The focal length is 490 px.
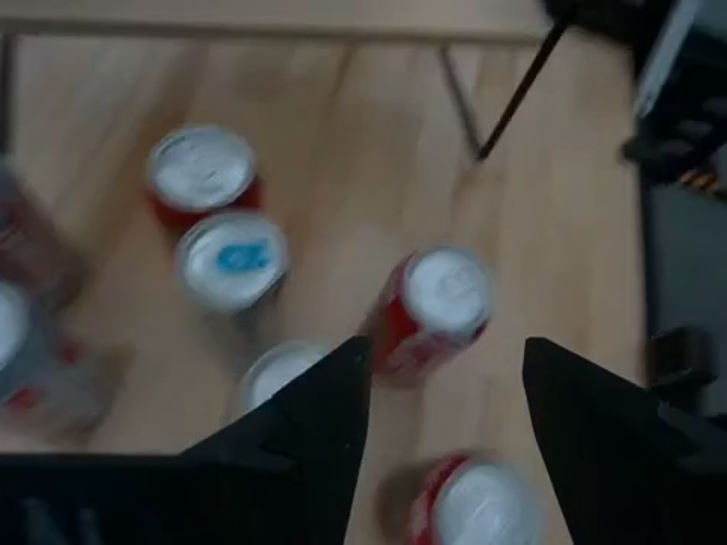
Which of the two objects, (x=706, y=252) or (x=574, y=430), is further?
(x=706, y=252)

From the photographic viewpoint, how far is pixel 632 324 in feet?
1.412

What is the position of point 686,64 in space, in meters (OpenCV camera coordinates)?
(0.413, -0.267, 0.590)

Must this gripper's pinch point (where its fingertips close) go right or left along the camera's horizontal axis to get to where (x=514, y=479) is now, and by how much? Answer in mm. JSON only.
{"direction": "right", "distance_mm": 56}

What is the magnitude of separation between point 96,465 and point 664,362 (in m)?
0.453

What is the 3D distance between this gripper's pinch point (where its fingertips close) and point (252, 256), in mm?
163

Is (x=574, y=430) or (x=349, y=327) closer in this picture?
(x=574, y=430)

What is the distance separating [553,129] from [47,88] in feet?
1.558

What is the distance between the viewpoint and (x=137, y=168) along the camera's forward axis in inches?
16.15

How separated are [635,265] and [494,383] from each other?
7.95 inches

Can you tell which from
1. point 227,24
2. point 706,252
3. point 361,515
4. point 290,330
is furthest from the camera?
point 706,252

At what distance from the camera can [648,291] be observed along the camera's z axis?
1.472 feet

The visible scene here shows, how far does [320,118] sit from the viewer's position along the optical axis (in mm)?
464

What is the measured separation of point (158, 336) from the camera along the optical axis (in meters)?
0.358

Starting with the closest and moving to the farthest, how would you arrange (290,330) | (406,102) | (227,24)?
(227,24) < (290,330) < (406,102)

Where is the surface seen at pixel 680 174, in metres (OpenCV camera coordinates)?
(0.512, -0.158, 0.748)

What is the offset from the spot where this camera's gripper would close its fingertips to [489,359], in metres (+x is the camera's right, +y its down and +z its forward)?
(0.084, 0.051, 0.285)

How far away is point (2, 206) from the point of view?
0.869 ft

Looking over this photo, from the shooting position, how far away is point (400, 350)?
0.976 ft

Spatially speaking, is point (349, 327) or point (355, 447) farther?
point (349, 327)

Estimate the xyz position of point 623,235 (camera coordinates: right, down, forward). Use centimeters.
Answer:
(26.1, -3.7, 47.2)

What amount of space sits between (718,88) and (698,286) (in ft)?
3.856

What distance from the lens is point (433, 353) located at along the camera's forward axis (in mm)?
285

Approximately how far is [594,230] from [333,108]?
28.1 centimetres

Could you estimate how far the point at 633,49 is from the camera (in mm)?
594

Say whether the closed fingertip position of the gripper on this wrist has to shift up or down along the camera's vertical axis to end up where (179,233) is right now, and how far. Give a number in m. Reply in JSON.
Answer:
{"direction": "up", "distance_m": 0.042}

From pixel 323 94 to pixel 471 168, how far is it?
6.29 inches
